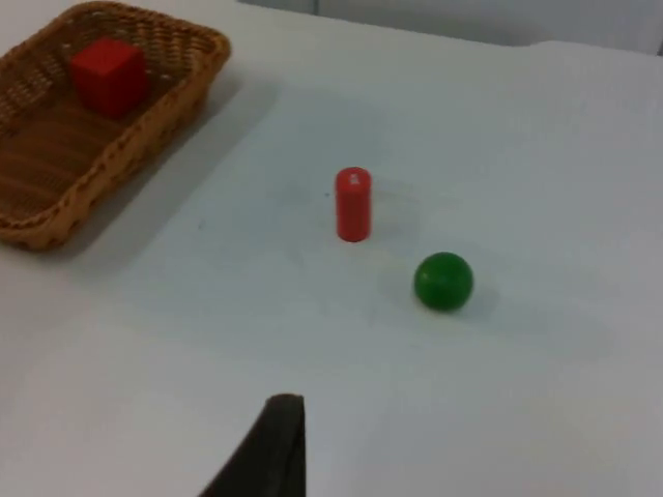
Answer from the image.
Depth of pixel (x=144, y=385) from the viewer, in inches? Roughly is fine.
roughly 17 in

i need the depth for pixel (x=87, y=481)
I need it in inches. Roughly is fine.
roughly 16 in

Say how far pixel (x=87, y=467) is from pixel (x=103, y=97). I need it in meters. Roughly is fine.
roughly 0.35 m

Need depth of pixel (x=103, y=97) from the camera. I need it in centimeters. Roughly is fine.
roughly 60 cm

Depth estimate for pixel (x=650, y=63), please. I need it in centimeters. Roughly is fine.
roughly 68 cm

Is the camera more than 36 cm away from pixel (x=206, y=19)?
yep

